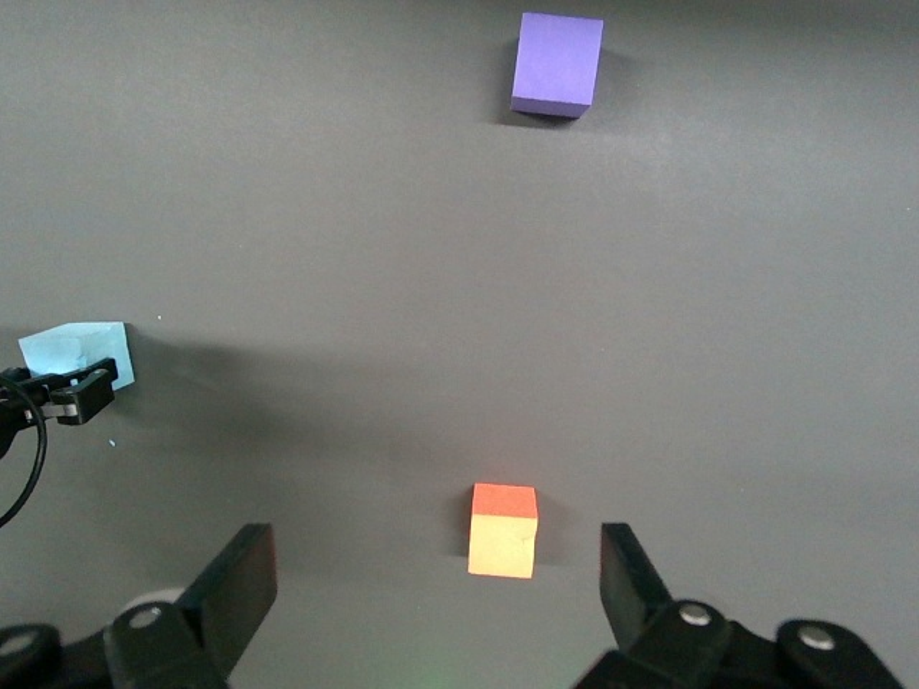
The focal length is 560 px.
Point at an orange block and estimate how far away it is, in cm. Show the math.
Pixel: (503, 533)
Edges: (499, 575), (507, 485)
Apparent span = √((507 − 499)² + (575 − 485)²) = 90 px
Real span ≈ 8.4 cm
Depth = focal length × real span / apparent span = 560 × 8.4 / 90 = 52.3 cm
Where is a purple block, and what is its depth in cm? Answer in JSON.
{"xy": [559, 65], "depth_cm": 41.4}
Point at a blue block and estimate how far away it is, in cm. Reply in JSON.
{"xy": [79, 352], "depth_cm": 49.2}
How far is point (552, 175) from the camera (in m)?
0.488
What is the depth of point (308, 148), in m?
0.496
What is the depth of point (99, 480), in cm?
59.1
